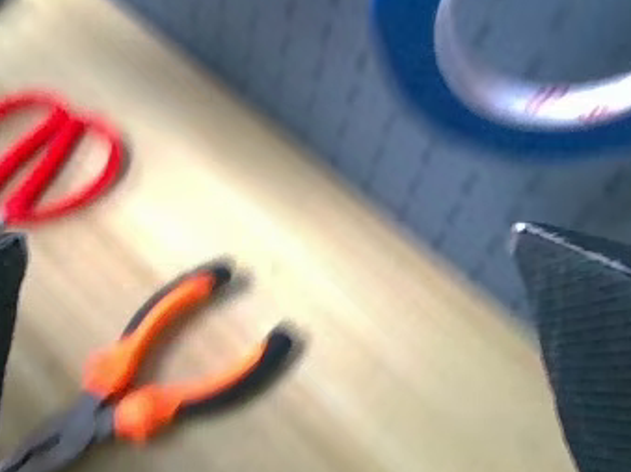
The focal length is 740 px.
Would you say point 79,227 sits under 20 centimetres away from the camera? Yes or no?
No.

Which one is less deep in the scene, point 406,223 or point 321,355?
Point 321,355.

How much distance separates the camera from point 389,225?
Approx. 40.4 centimetres.

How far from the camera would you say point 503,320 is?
Approx. 38.4 centimetres.

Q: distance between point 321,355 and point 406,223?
Approx. 10.3 centimetres.

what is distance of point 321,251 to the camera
Approx. 38.9 centimetres.

